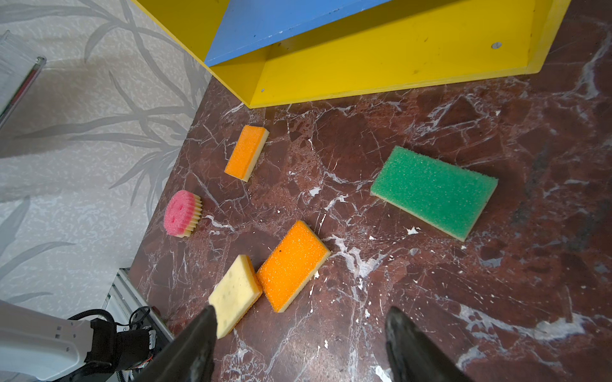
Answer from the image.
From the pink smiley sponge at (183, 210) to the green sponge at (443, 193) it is 50.7 centimeters.
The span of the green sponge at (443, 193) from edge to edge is 6.8 centimeters.
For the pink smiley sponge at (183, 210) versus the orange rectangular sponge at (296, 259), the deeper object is the pink smiley sponge.
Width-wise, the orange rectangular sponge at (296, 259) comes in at 7.2 centimeters.
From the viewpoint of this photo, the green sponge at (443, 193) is 24.5 centimeters away.
